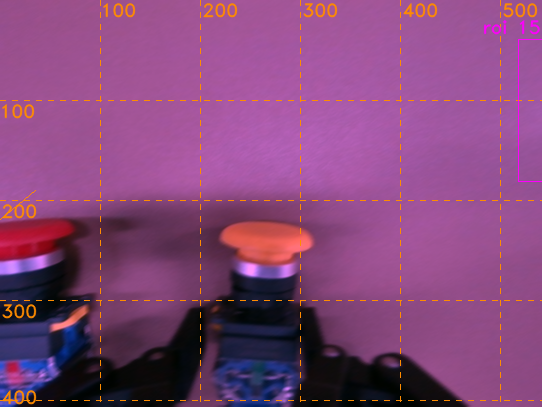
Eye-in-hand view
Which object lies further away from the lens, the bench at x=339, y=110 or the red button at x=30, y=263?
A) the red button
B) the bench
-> B
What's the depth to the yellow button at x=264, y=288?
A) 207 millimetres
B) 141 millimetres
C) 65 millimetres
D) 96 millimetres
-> B
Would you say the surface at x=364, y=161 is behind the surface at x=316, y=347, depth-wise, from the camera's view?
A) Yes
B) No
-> A
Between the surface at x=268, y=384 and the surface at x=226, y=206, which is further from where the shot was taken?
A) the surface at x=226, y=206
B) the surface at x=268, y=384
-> A
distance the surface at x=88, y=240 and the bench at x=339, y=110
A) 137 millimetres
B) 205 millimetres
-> A
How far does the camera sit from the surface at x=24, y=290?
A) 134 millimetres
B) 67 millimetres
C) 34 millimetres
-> A
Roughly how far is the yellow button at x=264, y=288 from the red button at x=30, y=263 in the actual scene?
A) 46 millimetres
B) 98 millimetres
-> B
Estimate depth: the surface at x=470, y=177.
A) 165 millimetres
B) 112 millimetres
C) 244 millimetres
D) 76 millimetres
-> A
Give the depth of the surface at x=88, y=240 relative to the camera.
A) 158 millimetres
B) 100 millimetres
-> A
